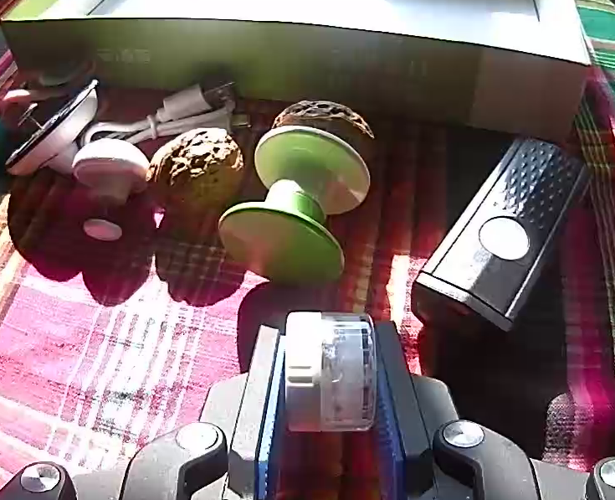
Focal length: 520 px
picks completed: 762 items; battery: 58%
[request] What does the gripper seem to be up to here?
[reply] It seems to be gripping a small white and clear plastic object above a cloth with various items on it.
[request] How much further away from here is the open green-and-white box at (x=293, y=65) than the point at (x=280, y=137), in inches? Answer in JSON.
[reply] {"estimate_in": 1.4}
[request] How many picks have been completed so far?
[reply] So far, 762 items have been picked.
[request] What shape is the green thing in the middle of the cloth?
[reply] It is shaped like a spool, with two round discs joined by a narrower middle.
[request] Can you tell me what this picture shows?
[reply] A gripper holds a small white and clear plastic piece over a colorful plaid cloth, with a green spool-like object, walnut-like items, a white cable, a dark rectangular device and a green and white box nearby.
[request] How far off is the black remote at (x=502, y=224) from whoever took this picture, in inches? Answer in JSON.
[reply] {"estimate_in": 4.9}
